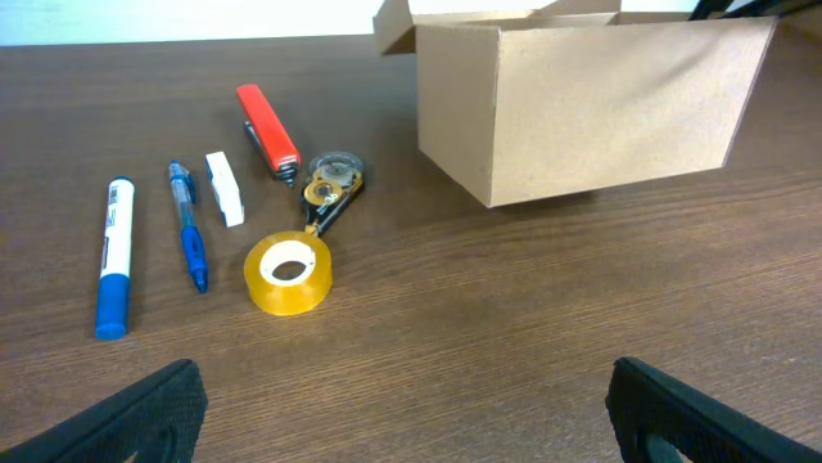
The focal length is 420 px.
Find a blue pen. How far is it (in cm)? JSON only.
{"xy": [177, 174], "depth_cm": 32.5}
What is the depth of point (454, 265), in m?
0.302
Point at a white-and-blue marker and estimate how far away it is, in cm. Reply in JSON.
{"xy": [112, 296], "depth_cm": 24.1}
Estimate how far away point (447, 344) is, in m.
0.257
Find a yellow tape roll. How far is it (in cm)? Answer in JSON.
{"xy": [287, 296], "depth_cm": 25.0}
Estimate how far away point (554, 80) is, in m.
0.240
